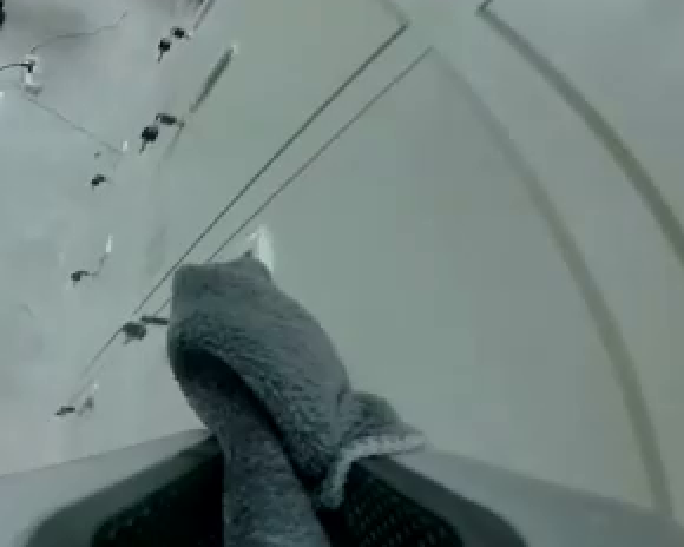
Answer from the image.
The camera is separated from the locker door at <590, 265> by 11 cm.
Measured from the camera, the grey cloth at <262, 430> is 9 cm away.
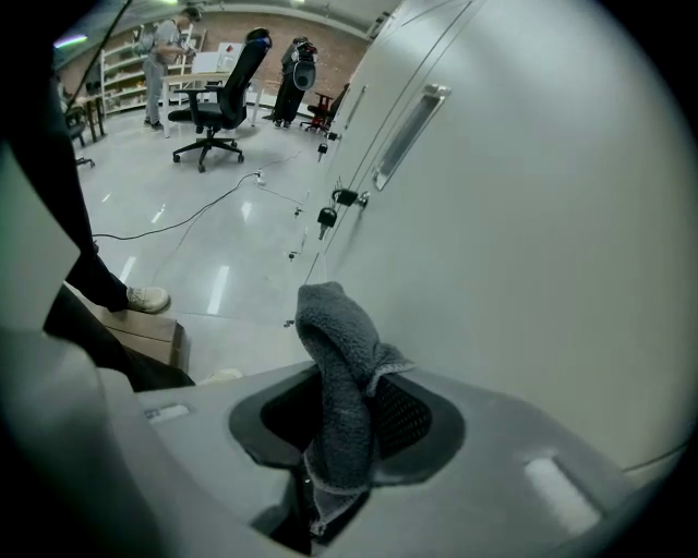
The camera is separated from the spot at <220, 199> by 86 cm.
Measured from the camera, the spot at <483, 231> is 6 cm away.
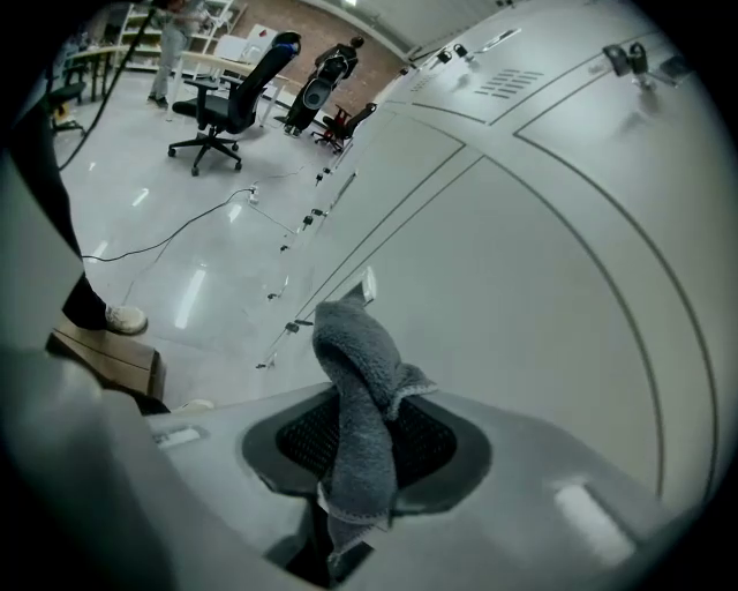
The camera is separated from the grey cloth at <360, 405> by 8 cm.
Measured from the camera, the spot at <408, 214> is 15 cm away.
